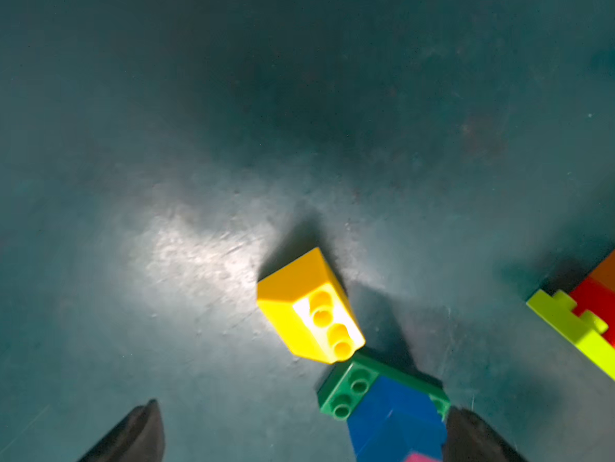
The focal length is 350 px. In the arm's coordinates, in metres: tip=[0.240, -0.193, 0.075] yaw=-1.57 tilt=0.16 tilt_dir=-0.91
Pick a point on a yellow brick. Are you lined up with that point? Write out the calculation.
Yellow brick: at (304, 305)
Going straight down, the gripper lands at: (292, 332)
Offset right in the picture ≈ 0.004 m
Offset up in the picture ≈ 0.013 m
Picture right, in the arm's axes = (cos(yaw), sin(yaw)) = (cos(-1.57), sin(-1.57)) = (0.001, -1.000)
Picture up, in the arm's axes = (-sin(yaw), cos(yaw)) = (1.000, 0.001)
Move = offset right × picture right + offset up × picture up = 0.004 × (0.001, -1.000) + 0.013 × (1.000, 0.001) = (0.013, -0.004) m
New position = tip + move = (0.240, -0.193) + (0.013, -0.004) = (0.253, -0.197) m
Length of the move = √(0.013² + (-0.004)²) = 0.014 m
Lined up (within 0.02 m)? 0.014 < 0.02, so yes
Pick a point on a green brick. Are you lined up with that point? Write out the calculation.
Green brick: at (353, 375)
Going straight down, the gripper lands at: (292, 332)
Offset right in the picture ≈ 0.029 m
Offset up in the picture ≈ -0.035 m
Picture right, in the arm's axes = (cos(yaw), sin(yaw)) = (cos(-1.57), sin(-1.57)) = (0.001, -1.000)
Picture up, in the arm's axes = (-sin(yaw), cos(yaw)) = (1.000, 0.001)
Move = offset right × picture right + offset up × picture up = 0.029 × (0.001, -1.000) + (-0.035) × (1.000, 0.001) = (-0.035, -0.029) m
New position = tip + move = (0.240, -0.193) + (-0.035, -0.029) = (0.205, -0.222) m
Length of the move = √((-0.035)² + (-0.029)²) = 0.045 m
Lined up (within 0.02 m)? 0.045 ≥ 0.02, so no
